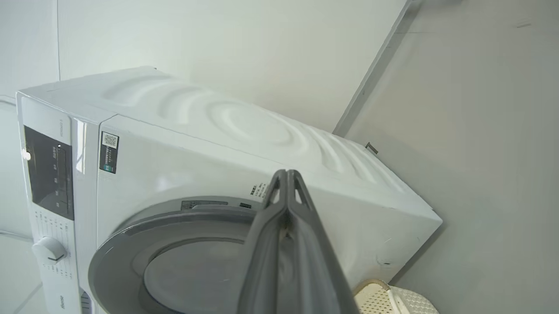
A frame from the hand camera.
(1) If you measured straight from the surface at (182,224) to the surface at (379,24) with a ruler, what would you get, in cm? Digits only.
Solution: 87.2
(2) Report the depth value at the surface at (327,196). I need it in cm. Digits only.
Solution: 38.5
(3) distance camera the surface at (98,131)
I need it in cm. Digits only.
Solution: 30.1
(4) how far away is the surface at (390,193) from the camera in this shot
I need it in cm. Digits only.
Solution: 49.5
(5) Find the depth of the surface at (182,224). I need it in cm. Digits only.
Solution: 35.0
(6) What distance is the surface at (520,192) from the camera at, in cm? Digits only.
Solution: 39.2
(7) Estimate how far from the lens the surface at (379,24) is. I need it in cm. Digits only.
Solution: 73.6
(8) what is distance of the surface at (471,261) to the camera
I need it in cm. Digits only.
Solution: 42.9
